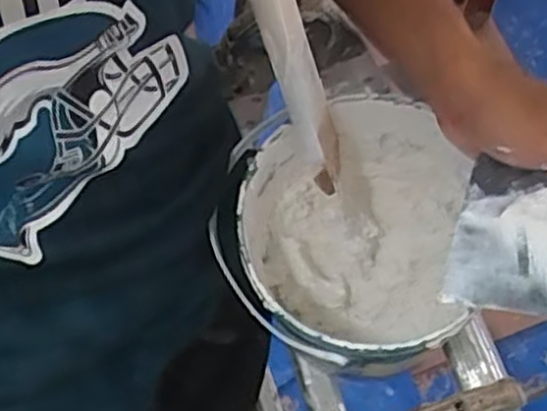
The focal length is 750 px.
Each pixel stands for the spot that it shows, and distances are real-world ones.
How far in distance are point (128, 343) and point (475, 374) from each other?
313 mm

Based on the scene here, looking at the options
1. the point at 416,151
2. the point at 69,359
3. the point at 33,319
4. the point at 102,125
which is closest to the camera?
the point at 102,125

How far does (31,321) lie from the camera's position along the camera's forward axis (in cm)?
43.0

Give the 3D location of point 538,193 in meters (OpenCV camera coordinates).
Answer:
(0.155, -0.007, 0.438)

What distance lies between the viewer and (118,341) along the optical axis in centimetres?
49.5

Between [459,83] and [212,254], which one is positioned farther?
[212,254]

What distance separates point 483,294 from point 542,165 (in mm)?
83

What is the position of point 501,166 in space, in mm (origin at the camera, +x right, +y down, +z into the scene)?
(138, -23, 452)

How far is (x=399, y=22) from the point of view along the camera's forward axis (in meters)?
0.459

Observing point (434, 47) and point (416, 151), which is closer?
point (434, 47)

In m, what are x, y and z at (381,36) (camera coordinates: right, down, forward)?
(0.068, -0.106, 0.475)

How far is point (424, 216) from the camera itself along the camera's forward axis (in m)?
0.597

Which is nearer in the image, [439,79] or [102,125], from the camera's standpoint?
[102,125]

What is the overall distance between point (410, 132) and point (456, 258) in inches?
5.05

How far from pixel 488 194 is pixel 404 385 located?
8.058 ft

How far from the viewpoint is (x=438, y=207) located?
0.586 m

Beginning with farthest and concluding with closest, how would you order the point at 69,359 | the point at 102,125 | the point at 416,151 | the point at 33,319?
the point at 416,151
the point at 69,359
the point at 33,319
the point at 102,125

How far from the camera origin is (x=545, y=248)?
1.444ft

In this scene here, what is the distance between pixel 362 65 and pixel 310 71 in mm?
296

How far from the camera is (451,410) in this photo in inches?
19.14

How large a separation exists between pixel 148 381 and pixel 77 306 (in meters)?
0.130

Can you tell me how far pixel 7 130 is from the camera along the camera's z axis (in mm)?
324

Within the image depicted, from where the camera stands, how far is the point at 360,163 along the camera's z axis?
1.950 ft
